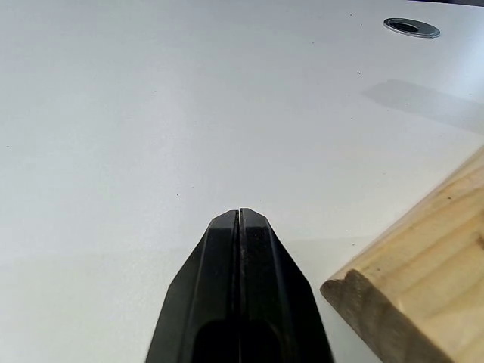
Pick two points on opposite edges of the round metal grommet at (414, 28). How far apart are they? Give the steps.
Actual span ≈ 6.4 cm
Edge pixels: (383, 22), (440, 33)
Span in the image = √((440 − 383)² + (33 − 22)²) = 58 px
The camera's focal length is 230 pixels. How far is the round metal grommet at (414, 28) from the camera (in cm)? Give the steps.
Depth = focal length × actual span ÷ span in the image = 230 × 6.4 ÷ 58 = 25.4 cm
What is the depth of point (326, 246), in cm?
9.7
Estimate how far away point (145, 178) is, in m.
0.123
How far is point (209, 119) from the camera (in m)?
0.155
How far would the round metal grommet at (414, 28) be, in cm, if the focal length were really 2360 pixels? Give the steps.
Depth = focal length × actual span ÷ span in the image = 2360 × 6.4 ÷ 58 = 260.4 cm
